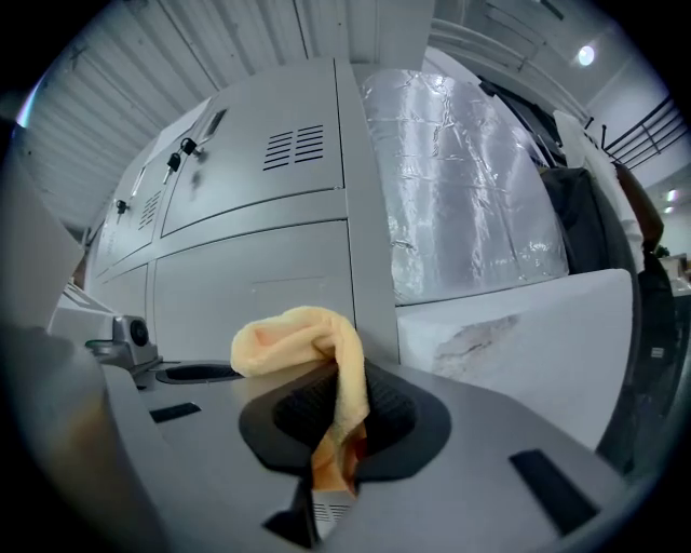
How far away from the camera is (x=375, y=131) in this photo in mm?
234

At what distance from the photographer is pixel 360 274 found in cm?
12.2

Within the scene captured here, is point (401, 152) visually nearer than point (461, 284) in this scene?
No

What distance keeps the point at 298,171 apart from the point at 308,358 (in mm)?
164

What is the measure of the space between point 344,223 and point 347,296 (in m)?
0.059

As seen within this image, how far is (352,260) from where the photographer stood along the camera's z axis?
0.124 meters

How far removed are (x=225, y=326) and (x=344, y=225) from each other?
0.139 metres

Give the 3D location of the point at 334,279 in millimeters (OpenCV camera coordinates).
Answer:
(-11, 1, 123)

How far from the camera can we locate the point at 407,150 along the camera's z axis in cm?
22.4

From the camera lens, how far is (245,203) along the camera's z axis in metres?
0.139

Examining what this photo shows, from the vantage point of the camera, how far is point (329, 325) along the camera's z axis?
0.109 m

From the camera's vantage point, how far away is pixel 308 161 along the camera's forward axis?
141 millimetres

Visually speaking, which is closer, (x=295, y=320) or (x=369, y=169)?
(x=295, y=320)

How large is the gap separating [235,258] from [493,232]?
339 mm

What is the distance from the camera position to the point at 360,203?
13.0 centimetres

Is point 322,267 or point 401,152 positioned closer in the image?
point 322,267

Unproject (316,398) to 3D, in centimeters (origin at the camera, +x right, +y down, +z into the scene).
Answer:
(-1.7, 6.3, 7.4)
